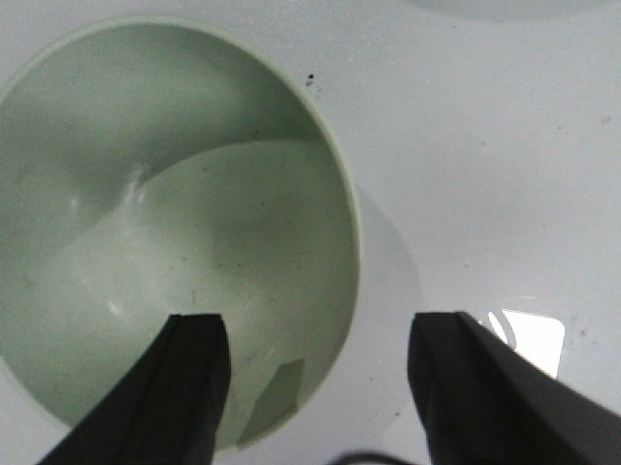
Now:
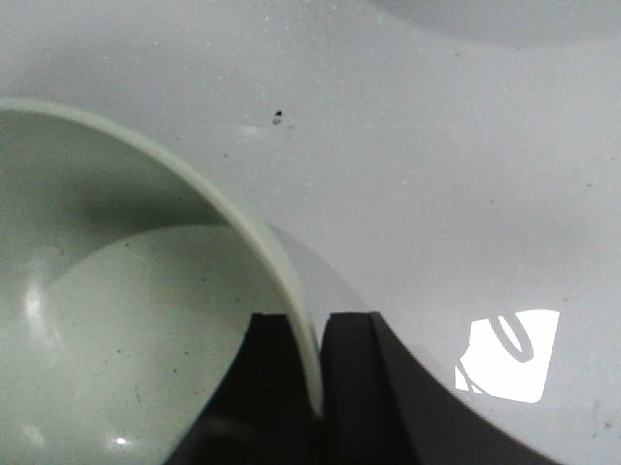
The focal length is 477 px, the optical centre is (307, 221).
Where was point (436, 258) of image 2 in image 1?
[437, 191]
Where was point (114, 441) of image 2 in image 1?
hidden
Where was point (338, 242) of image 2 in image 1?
[356, 181]
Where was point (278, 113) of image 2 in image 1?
[311, 76]
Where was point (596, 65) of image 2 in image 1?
[562, 31]
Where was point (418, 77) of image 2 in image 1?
[421, 44]
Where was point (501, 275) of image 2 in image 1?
[490, 204]
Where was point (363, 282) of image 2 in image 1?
[377, 214]
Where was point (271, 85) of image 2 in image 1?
[302, 54]
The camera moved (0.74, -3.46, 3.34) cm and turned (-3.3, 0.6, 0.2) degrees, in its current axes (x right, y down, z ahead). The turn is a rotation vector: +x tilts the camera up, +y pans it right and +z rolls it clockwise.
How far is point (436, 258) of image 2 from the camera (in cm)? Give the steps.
In image 1: (437, 191)
Lens distortion: small
With the camera's turn undone = (437, 191) rotated by (3.3, -0.6, -0.2) degrees = (432, 163)
Disparity in y = 163 − 258 = -95 px
Pixels from centre = 163 − 221 = -58 px
Depth = (focal length × move down − pixels from centre × move ahead) ÷ disparity = (477 × (-3.46) − (-58) × 3.34) ÷ (-95) = (-1650.42 − (-193.72)) ÷ (-95) = -1456.7 ÷ (-95) = 15.3 cm
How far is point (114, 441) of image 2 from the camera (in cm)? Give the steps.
In image 1: hidden, so can't triangulate
Estimated depth ≈ 14.3 cm
